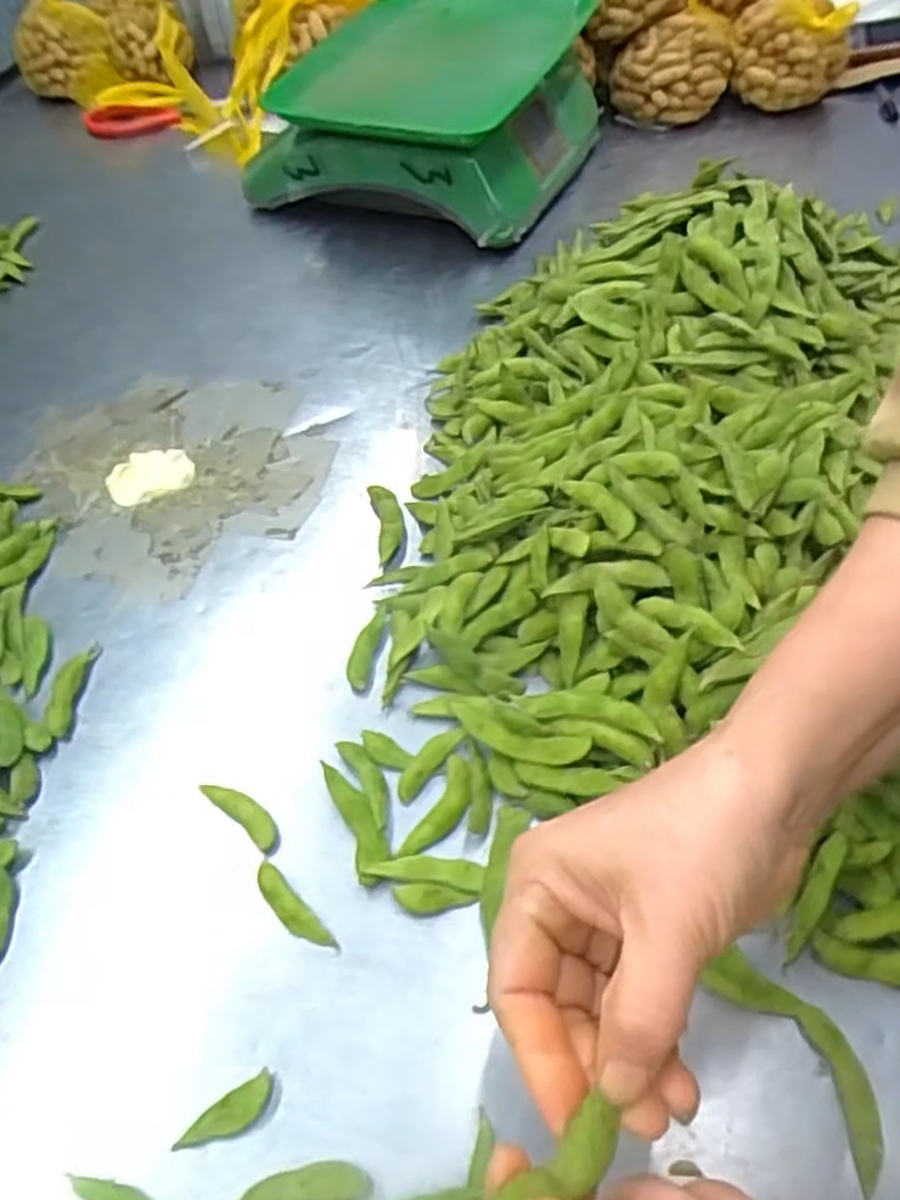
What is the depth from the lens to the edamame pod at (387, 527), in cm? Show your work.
Opposite edges: (381, 485), (394, 565)
Real span across the line of sight ≈ 5.3 cm
Span in pixels = √((394 - 381)² + (565 - 485)²) = 81 px
Focal length ≈ 860 px
Distance = focal length × real span / span in pixels = 860 × 5.3 / 81 = 56.3 cm
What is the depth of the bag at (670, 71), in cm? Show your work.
Opposite edges: (694, 0), (693, 124)
Real span across the line of sight ≈ 12.3 cm
Span in pixels = √((694 - 693)² + (124 - 0)²) = 124 px
Distance = focal length × real span / span in pixels = 860 × 12.3 / 124 = 85.3 cm
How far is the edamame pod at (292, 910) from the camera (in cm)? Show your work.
Opposite edges: (261, 862), (335, 949)
Real span across the line of sight ≈ 5.4 cm
Span in pixels = √((335 - 261)² + (949 - 862)²) = 114 px
Distance = focal length × real span / span in pixels = 860 × 5.4 / 114 = 40.7 cm
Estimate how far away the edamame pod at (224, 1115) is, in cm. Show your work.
Opposite edges: (173, 1151), (275, 1083)
Real span across the line of sight ≈ 5.0 cm
Span in pixels = √((275 - 173)² + (1151 - 1083)²) = 123 px
Distance = focal length × real span / span in pixels = 860 × 5.0 / 123 = 35.0 cm
